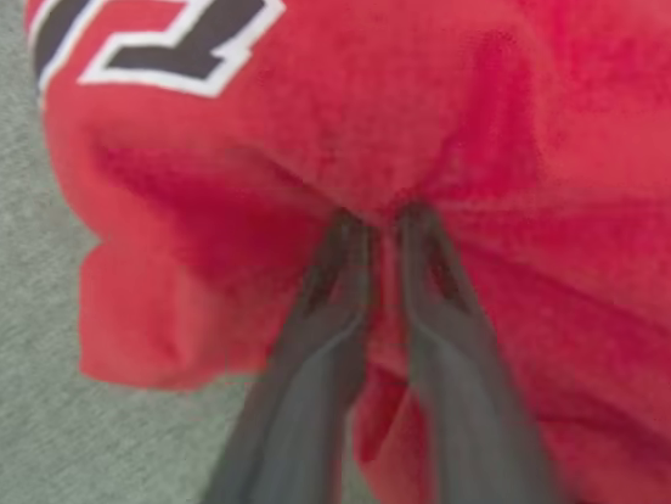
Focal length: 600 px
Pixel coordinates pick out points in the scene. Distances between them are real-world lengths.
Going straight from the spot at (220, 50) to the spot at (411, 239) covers 0.039 meters.
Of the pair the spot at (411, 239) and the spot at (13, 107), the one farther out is the spot at (13, 107).
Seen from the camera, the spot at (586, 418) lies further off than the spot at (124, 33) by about 0.028 meters.
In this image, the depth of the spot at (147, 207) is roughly 0.095 meters.
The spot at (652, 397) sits 0.108 meters from the camera.
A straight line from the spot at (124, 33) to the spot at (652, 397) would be 0.109 meters long.
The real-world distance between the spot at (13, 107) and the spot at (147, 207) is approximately 0.060 meters.
